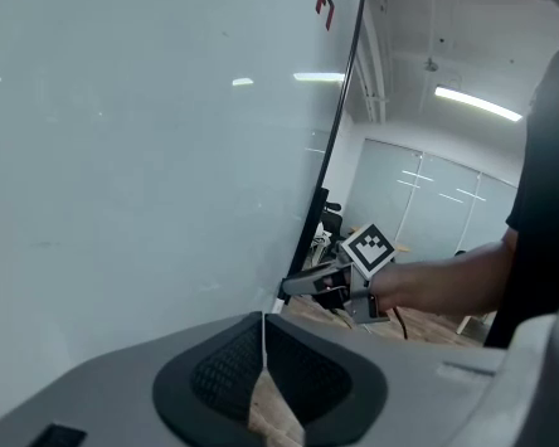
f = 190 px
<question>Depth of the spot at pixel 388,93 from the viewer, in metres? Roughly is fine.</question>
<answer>Approximately 2.75 m.</answer>
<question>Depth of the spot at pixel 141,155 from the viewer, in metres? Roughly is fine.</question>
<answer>Approximately 0.08 m.</answer>
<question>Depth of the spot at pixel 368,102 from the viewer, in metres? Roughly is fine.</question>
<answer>Approximately 2.51 m.</answer>
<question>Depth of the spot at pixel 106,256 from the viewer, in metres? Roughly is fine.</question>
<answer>Approximately 0.08 m.</answer>
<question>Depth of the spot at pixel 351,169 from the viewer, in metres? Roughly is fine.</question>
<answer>Approximately 3.35 m.</answer>
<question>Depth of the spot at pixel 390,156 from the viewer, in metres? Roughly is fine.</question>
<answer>Approximately 3.08 m.</answer>
